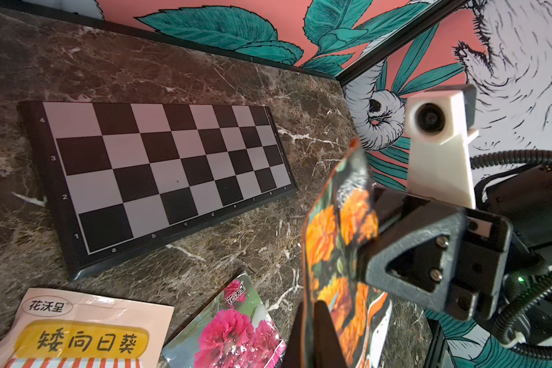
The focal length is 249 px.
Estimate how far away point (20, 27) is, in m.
0.236
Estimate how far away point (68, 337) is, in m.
0.200
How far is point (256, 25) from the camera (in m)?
0.434
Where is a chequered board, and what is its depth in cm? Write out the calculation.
Pixel: (163, 172)
Edge pixels: (45, 191), (272, 122)
Size in pixels = √((272 - 45)² + (191 - 122)²) = 237 px
True size ≈ 27.1 cm
Depth = focal length × true size / size in pixels = 249 × 27.1 / 237 = 28.5 cm
